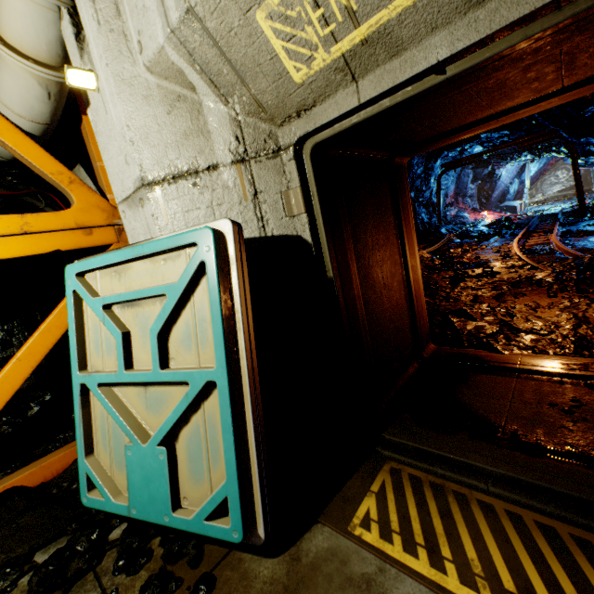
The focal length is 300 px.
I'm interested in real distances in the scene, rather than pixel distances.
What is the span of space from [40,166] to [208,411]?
304 cm

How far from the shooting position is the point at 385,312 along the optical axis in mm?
3045

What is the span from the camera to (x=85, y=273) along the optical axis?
2.37 m

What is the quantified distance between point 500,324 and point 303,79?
3.79m

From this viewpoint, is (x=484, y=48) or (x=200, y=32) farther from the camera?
(x=200, y=32)

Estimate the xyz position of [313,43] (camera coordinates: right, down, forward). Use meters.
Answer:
(0.09, -1.36, 1.59)

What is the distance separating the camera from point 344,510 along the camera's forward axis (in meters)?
1.97

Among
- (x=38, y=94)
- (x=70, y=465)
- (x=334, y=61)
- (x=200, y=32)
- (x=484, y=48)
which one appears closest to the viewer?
(x=484, y=48)

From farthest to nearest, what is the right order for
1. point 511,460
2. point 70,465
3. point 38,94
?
point 70,465 > point 38,94 > point 511,460

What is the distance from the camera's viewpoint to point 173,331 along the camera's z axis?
2.01m

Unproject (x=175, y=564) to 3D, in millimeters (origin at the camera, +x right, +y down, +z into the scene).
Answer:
(-774, 1711, 1897)

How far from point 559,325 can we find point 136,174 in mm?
4738

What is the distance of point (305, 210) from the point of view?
2.18m

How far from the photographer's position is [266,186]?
7.23 feet

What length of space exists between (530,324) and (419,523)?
3037 millimetres

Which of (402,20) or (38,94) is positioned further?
(38,94)

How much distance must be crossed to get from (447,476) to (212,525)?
5.11 ft

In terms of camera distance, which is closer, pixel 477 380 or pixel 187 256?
pixel 187 256

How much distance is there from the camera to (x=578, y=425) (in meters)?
2.16

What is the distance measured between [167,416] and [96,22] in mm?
2736

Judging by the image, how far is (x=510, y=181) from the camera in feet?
72.2

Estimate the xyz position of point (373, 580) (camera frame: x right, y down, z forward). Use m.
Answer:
(0.41, 1.51, 1.58)

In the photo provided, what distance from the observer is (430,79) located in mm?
1549
